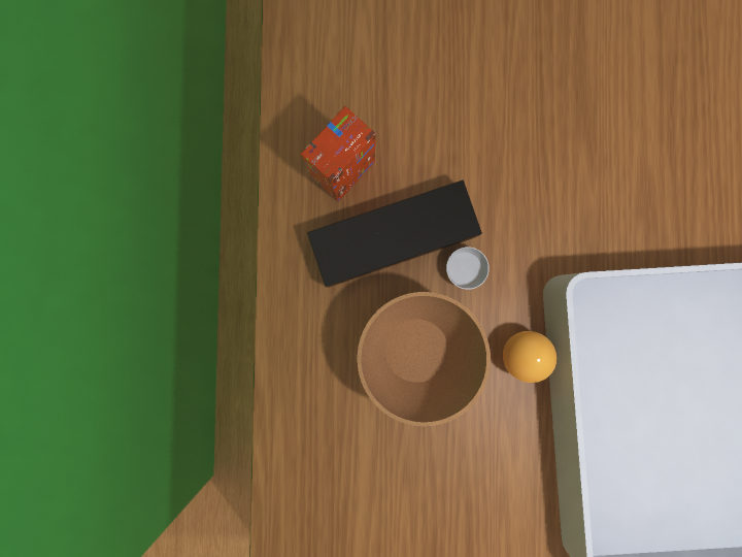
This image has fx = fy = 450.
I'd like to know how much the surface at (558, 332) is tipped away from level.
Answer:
90°
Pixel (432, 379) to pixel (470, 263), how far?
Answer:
17 cm
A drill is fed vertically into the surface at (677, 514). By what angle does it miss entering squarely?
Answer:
0°
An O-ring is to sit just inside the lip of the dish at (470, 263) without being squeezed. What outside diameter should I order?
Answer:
5 cm
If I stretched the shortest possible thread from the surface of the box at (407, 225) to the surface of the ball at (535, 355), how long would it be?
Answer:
14 cm
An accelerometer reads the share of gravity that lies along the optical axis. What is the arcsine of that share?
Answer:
88°
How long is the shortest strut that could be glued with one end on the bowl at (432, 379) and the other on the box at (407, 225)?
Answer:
5 cm
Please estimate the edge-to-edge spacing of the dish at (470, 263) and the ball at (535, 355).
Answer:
8 cm
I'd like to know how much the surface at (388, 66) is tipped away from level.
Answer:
0°
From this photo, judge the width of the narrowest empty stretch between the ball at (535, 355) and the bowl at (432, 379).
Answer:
4 cm
